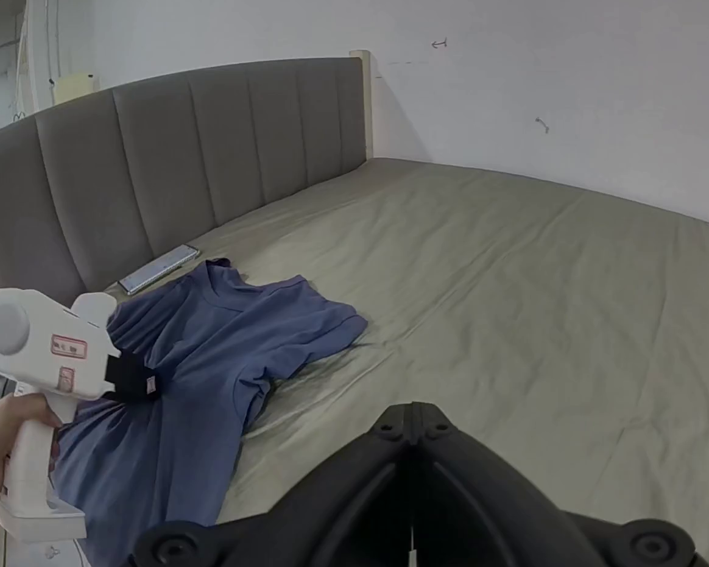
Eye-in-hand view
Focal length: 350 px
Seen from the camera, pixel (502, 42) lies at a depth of 75.5 cm.
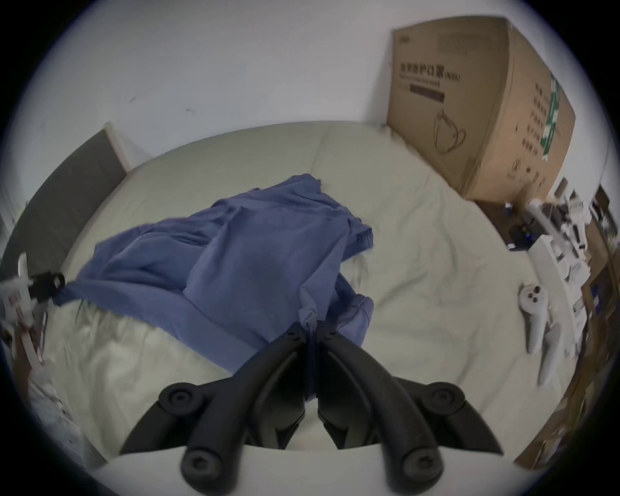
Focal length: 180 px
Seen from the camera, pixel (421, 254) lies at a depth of 23.3 cm.
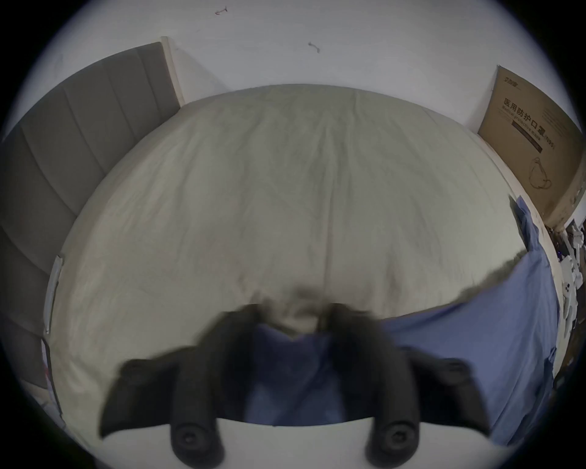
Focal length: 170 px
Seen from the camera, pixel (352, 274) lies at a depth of 11.7 cm.
